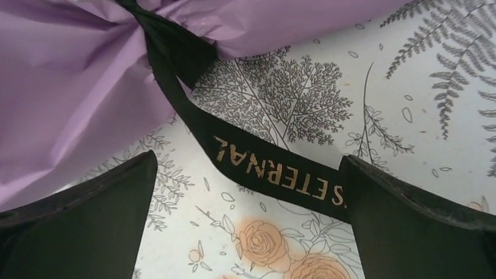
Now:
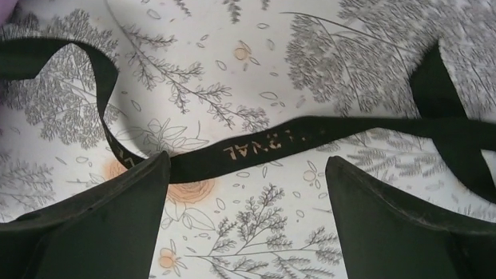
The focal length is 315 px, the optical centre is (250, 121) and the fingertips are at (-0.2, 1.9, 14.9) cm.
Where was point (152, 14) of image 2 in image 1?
[405, 114]
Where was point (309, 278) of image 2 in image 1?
out of view
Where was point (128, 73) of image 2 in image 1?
[339, 151]
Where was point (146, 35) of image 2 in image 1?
[385, 129]
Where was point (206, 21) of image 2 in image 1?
[459, 156]
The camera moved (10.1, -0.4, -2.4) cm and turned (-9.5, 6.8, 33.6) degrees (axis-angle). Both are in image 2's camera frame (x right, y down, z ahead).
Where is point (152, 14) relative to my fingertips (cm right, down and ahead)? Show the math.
Match in image 1: (405, 114)
Lens distortion: small
Corrected for the turn = (405, 114) rotated by (9.5, -6.8, -33.6) degrees = (324, -9)
Disparity in x = 324 - 152 = 172 px
Pixels from centre = 324 - 250 = 74 px
Depth = (focal length * move right - pixels from centre * move ahead) / disparity = (315 * 10.1 - 74 * (-2.4)) / 172 = (3181.5 - (-177.6)) / 172 = 3359.1 / 172 = 19.5 cm
Right of the camera = (x - centre x) * depth / focal length = (152 - 250) * 19.5 / 315 = -6.1 cm
Down from the camera = (y - centre y) * depth / focal length = (14 - 121) * 19.5 / 315 = -6.6 cm
From the fingertips = (right, down, depth) - fingertips = (-6.1, -6.6, 19.5) - (-0.2, 1.9, 14.9) = (-5.9, -8.5, 4.6) cm
Between the fingers? no
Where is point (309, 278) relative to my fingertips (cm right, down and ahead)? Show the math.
Match in image 1: out of view, so can't triangulate
Depth ≈ 23.6 cm
Right of the camera = (x - centre x) * depth / focal length = (309 - 250) * 23.6 / 315 = 4.4 cm
Down from the camera = (y - centre y) * depth / focal length = (278 - 121) * 23.6 / 315 = 11.8 cm
From the fingertips = (right, down, depth) - fingertips = (4.4, 11.8, 23.6) - (-0.2, 1.9, 14.9) = (4.6, 9.9, 8.7) cm
Between the fingers? no
